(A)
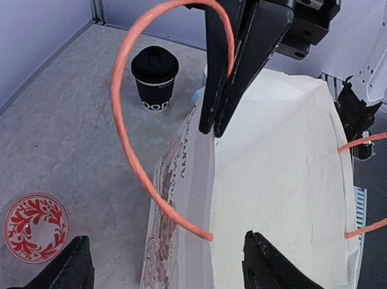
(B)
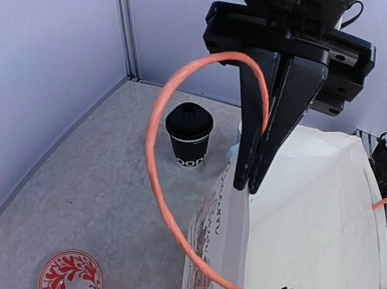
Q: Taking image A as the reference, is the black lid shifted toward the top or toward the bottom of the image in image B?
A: Toward the bottom
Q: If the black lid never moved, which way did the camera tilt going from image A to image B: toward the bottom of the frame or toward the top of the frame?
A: Toward the top of the frame
